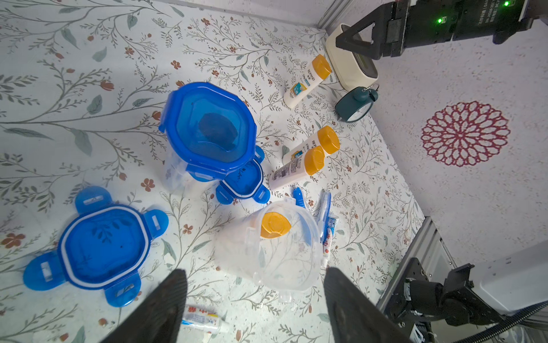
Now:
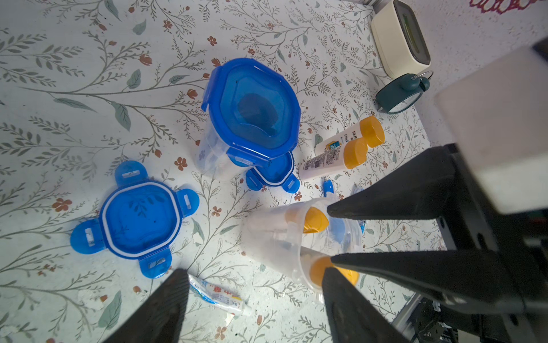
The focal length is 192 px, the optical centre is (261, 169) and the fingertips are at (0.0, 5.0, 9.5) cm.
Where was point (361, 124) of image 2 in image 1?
[318, 134]
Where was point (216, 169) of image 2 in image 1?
[184, 187]
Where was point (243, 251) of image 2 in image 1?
[218, 266]
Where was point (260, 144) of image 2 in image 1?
[217, 159]
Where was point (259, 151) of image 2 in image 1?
[217, 165]
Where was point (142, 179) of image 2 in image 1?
[106, 204]
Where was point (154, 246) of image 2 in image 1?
[121, 273]
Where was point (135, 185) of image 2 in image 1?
[98, 211]
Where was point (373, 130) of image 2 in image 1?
[329, 138]
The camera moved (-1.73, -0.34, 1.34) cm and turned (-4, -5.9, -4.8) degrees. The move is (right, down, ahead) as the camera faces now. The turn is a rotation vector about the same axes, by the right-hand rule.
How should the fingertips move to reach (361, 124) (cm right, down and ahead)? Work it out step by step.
In image 1: (318, 134)
Lens distortion: small
Without the rotation = (318, 134) rotated by (4, 5.9, 4.8) degrees = (345, 124)
Shift in x = 345 - 361 = -16 px
Pixels from centre = 345 - 261 = 84 px
Depth = (focal length * move right - pixels from centre * move ahead) / shift = (192 * (-1.73) - 84 * 1.34) / (-16) = (-332.16 - 112.56) / (-16) = -444.72 / (-16) = 27.8 cm
Right of the camera ≈ 14.6 cm
Down from the camera ≈ -6.2 cm
From the fingertips = (right, down, depth) - fingertips = (14.6, -6.2, 27.8) - (0.0, 5.0, 9.5) = (14.6, -11.2, 18.3) cm
Between the fingers? no
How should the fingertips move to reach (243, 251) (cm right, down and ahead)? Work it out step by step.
In image 1: (218, 266)
Lens distortion: small, but non-square pixels can throw off triangulation
Depth by eye ≈ 27.0 cm
Right of the camera ≈ -2.4 cm
Down from the camera ≈ 10.7 cm
From the fingertips = (right, down, depth) - fingertips = (-2.4, 10.7, 27.0) - (0.0, 5.0, 9.5) = (-2.4, 5.7, 17.5) cm
Between the fingers? no
